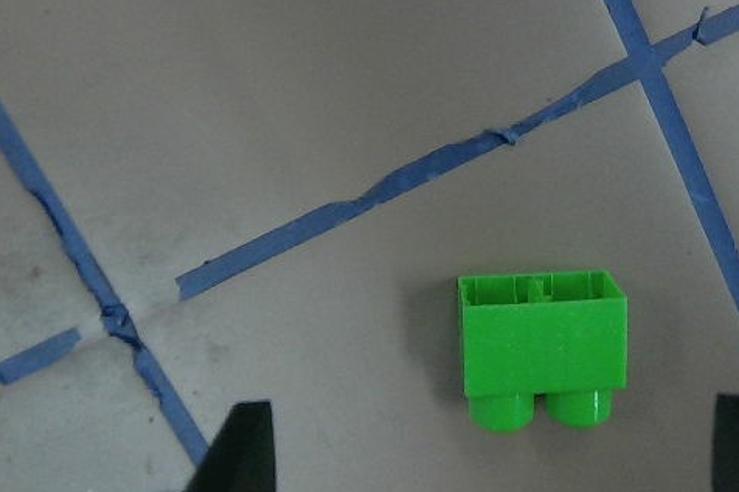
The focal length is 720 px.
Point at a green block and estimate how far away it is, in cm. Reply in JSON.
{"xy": [545, 332], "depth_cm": 27.1}
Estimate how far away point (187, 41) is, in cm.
27.9
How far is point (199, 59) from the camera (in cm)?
28.0
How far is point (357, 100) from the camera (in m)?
0.286
